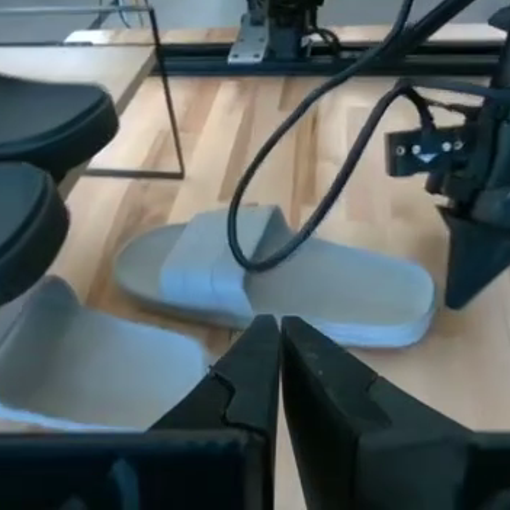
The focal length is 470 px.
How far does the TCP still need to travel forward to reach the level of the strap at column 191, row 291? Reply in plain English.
Around 244 mm to go.
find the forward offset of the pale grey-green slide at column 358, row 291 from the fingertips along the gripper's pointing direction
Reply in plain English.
About 256 mm.
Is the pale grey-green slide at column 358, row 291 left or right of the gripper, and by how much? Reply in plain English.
Should be 90 mm right.
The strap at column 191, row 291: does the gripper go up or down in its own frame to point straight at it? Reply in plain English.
It's down.
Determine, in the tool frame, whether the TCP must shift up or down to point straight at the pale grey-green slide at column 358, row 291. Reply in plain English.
Move the gripper down.
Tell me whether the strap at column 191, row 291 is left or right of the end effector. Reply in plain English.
My answer: left.
